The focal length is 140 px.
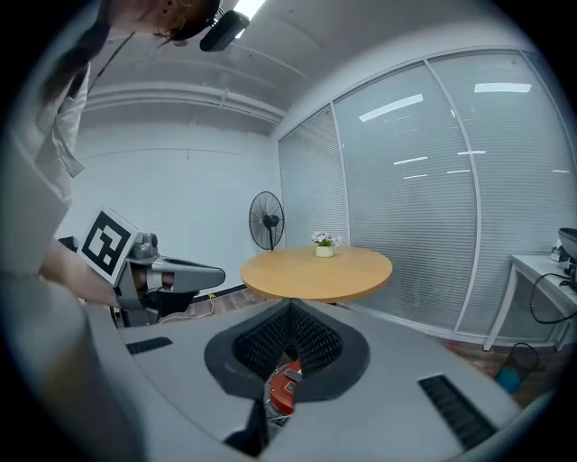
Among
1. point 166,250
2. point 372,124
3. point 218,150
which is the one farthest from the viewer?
point 218,150

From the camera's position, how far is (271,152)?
2.155 metres

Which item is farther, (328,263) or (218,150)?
(218,150)

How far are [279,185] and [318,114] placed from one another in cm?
115.8

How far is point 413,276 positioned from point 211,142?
112.09 inches

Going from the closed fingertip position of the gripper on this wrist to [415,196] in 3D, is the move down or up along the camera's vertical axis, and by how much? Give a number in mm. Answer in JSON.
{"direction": "up", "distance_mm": 324}

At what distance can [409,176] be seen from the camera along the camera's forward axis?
31.90 inches

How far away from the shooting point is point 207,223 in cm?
166.7

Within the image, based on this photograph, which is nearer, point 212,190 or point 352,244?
point 352,244

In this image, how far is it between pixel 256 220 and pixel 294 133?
137.9 centimetres

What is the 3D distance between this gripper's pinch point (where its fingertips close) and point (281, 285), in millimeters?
500

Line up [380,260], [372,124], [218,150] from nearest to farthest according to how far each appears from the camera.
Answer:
[380,260], [372,124], [218,150]

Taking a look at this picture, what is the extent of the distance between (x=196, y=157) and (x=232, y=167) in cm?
52.4

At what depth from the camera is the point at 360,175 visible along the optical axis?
1.135 meters

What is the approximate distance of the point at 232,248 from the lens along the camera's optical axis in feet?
6.131

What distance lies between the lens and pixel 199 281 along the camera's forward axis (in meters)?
0.149

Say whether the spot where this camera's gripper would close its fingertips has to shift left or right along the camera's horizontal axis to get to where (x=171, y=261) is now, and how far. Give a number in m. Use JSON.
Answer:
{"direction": "left", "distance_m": 0.173}

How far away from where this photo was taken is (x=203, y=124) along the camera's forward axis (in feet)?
4.939

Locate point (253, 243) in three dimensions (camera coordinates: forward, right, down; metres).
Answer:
(2.043, -0.574, 0.176)

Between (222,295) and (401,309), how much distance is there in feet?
7.227

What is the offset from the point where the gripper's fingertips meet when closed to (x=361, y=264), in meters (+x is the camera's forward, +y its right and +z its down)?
(0.615, 0.411, 0.138)

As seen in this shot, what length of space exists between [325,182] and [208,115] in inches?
82.69

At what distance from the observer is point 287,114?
1.760 m

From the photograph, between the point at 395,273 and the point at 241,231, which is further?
the point at 241,231

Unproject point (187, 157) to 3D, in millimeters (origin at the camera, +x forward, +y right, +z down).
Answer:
(1453, -1407, -1015)

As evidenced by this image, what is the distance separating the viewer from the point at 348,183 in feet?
4.068

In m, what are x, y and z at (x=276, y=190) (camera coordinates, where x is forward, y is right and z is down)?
(2.155, -0.241, -0.669)
